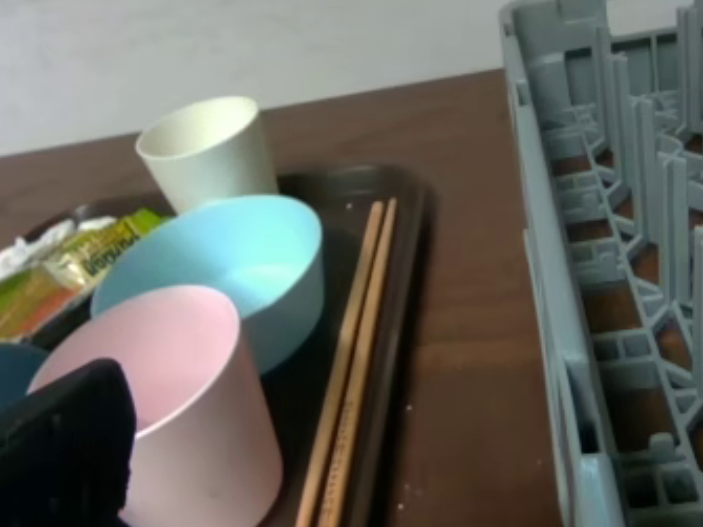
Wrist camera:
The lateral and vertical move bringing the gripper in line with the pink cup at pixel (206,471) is 8.4 centimeters to the left and 11.6 centimeters down.
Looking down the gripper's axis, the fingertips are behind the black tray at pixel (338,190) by 35.7 centimeters.
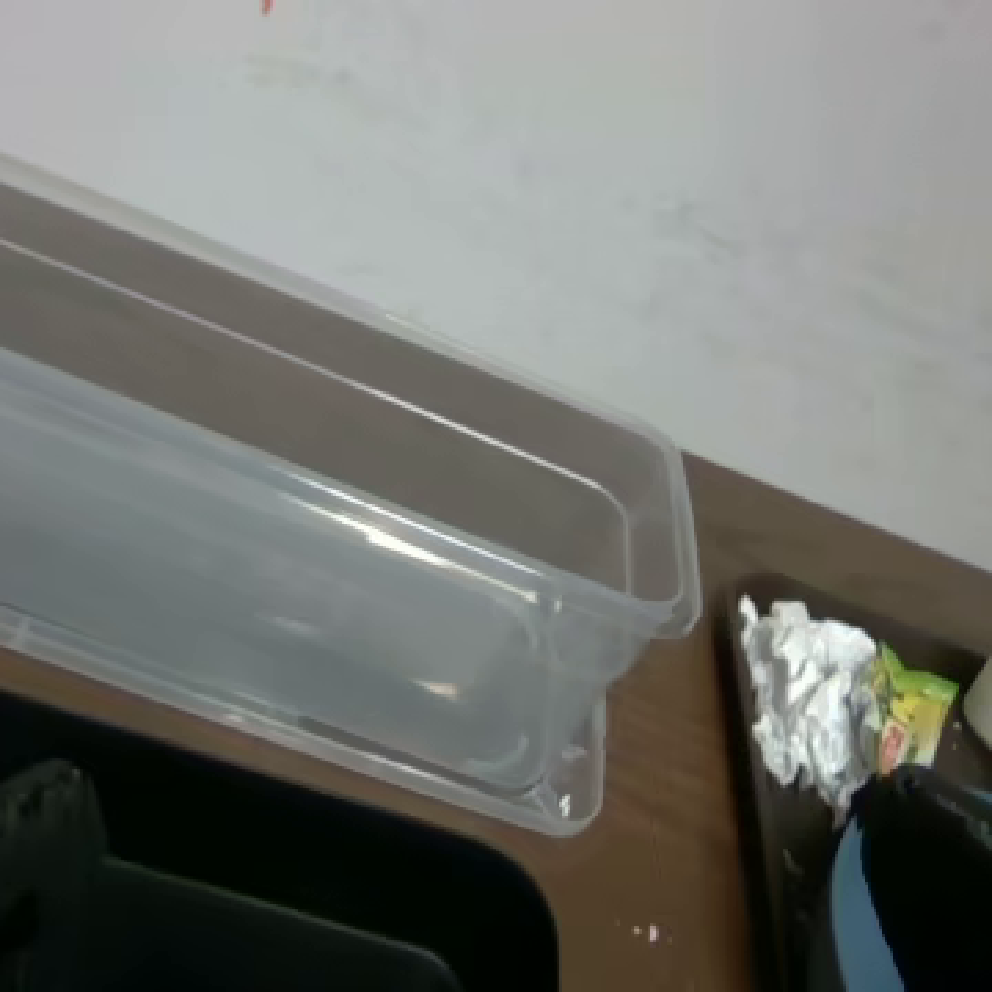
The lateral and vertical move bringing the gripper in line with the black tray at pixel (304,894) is 4.8 centimeters to the left and 13.4 centimeters down.
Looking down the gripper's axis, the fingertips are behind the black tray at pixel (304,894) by 10.2 centimeters.
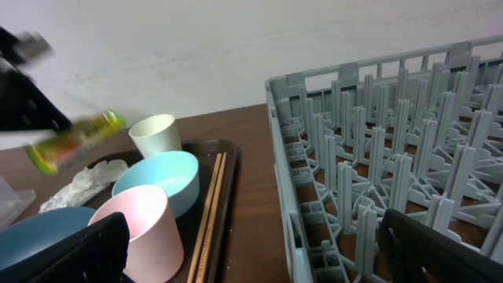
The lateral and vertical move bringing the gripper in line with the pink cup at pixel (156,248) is 8.3 centimeters to the left and 10.8 centimeters down.
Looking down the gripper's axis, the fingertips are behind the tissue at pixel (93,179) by 27.9 centimeters.
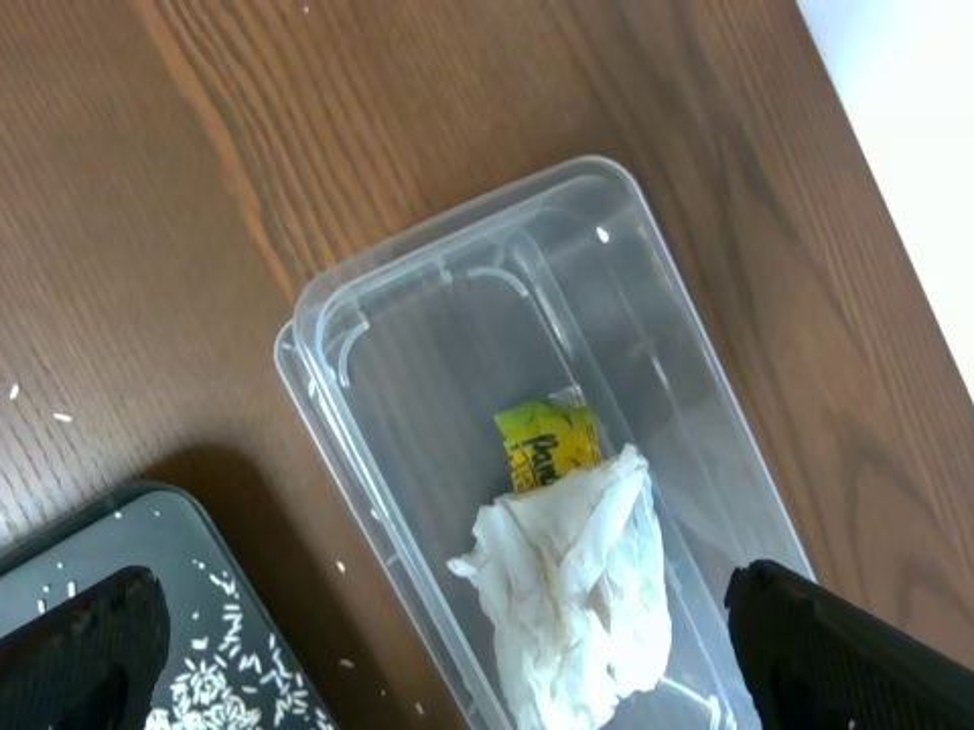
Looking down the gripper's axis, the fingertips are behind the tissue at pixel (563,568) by 15.6 centimeters.
